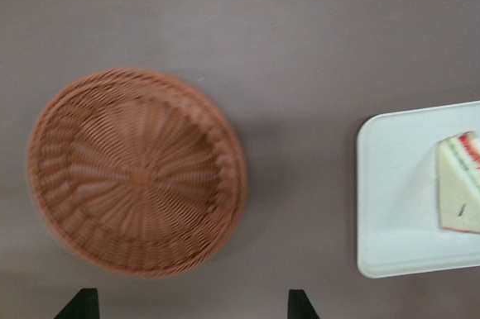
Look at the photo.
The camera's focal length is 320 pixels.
Q1. Find the dark wicker basket and give the pixel. Format: JSON
A1. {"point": [136, 171]}

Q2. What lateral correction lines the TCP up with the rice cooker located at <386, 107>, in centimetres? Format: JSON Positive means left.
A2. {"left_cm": null}

Q3. Should the end effector go left or right so it's aligned with the cream tray located at <395, 195>? Format: JSON
A3. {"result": "right"}

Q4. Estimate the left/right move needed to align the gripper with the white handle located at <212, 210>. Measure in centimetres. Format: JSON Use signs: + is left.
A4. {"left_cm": null}

